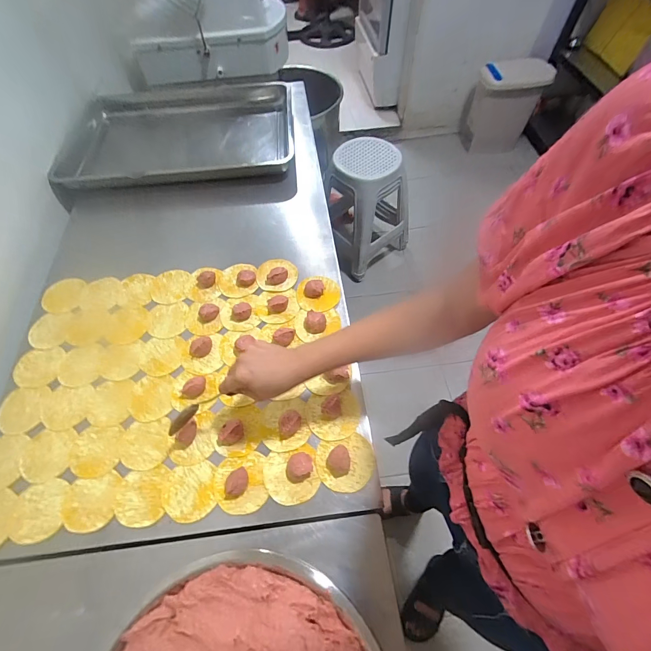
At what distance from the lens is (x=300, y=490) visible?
47.5 cm

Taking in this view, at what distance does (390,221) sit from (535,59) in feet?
3.312

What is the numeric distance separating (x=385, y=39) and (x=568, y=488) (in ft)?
7.139

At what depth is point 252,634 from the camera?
302mm

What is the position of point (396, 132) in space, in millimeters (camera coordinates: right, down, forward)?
(435, -1201, 2091)

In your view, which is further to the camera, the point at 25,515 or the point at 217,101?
the point at 217,101

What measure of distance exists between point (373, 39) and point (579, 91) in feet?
4.278

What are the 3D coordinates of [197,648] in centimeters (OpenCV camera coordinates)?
(-11.2, 28.2, 29.4)

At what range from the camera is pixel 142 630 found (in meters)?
0.313

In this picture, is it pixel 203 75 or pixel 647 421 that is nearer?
pixel 647 421

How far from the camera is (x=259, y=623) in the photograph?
0.307 meters

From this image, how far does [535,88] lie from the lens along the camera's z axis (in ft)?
5.604

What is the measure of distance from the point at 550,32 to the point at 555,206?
2043 mm

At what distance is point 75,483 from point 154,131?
39.51 inches

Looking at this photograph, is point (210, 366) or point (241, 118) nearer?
point (210, 366)

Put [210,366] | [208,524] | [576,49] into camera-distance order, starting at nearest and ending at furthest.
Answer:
[208,524], [210,366], [576,49]

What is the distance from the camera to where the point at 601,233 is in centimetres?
18.3

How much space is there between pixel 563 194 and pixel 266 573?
412mm

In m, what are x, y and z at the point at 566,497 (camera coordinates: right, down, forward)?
(0.134, 0.096, 0.193)

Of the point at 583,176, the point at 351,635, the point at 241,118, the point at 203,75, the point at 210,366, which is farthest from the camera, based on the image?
the point at 203,75

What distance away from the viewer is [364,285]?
1626 mm

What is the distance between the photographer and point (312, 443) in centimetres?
50.8

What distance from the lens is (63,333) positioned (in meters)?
0.615
